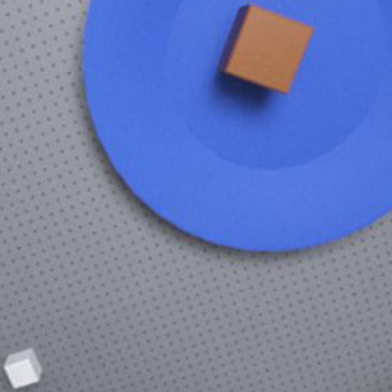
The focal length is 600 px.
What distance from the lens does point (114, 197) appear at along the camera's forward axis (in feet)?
1.440

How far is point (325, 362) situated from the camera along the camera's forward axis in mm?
490

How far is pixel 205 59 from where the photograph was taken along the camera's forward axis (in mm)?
417

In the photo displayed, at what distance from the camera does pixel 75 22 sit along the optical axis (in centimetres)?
40.6

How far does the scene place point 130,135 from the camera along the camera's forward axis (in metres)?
0.412

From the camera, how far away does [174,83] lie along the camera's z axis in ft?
1.375

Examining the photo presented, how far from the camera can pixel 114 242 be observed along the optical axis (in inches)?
17.62

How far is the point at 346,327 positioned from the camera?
484mm

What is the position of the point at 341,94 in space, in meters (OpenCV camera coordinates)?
(0.100, -0.070, 0.433)

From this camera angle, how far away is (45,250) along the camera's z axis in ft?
1.455
